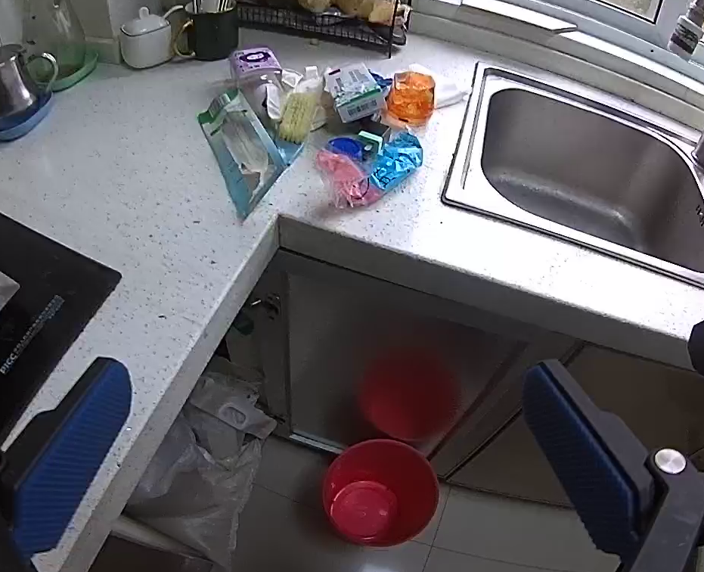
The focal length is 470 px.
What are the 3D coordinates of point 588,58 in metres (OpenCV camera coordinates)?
(0.463, -0.415, 0.718)

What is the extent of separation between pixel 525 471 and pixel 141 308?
79.6 centimetres

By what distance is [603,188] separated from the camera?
787 mm

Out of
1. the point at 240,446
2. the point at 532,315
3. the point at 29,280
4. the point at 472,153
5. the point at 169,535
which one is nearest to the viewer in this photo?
the point at 29,280

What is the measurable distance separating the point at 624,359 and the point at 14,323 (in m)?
0.63

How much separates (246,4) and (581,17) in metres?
0.66

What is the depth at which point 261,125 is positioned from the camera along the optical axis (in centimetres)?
49.8

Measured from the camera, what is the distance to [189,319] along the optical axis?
37.0 cm

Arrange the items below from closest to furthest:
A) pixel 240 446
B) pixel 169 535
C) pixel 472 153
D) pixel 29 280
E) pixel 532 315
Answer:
1. pixel 29 280
2. pixel 532 315
3. pixel 472 153
4. pixel 169 535
5. pixel 240 446

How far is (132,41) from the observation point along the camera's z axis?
576 millimetres

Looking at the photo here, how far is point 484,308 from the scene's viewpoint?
45.7cm

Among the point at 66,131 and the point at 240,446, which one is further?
the point at 240,446

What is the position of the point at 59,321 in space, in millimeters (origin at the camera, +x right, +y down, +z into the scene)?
(-251, 38, 341)

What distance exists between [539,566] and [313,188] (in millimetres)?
1038

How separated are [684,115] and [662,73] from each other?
0.10 meters

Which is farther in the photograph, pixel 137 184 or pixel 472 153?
pixel 472 153

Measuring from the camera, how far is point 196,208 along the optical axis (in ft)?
1.47

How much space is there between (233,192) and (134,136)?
18.2cm

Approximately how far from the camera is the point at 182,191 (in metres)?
0.46

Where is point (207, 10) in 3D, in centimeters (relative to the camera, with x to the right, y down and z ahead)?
(-22.3, -42.3, 59.7)

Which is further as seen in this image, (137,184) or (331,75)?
(331,75)

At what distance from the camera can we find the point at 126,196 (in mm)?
448

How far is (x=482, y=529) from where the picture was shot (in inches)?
38.27
